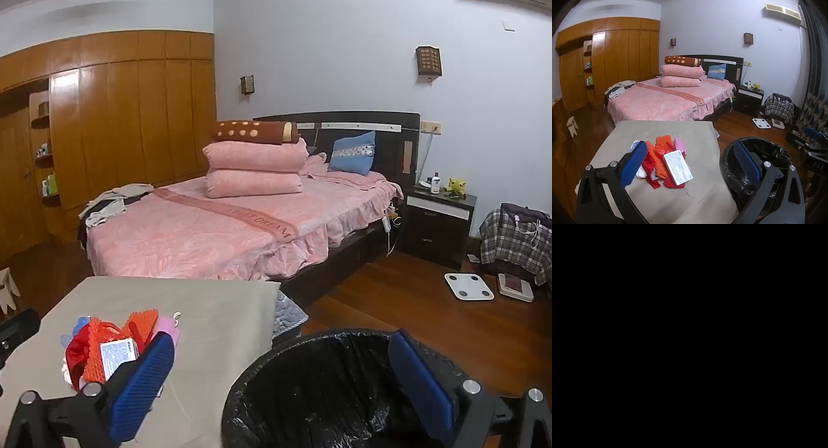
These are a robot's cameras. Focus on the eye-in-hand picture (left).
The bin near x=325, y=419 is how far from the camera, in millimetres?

358

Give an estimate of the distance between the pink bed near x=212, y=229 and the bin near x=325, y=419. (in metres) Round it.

0.88

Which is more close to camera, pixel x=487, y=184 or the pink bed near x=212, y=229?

pink bed near x=212, y=229

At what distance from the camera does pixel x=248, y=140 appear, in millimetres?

1522

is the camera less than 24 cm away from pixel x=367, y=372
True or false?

False

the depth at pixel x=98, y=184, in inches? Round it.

106

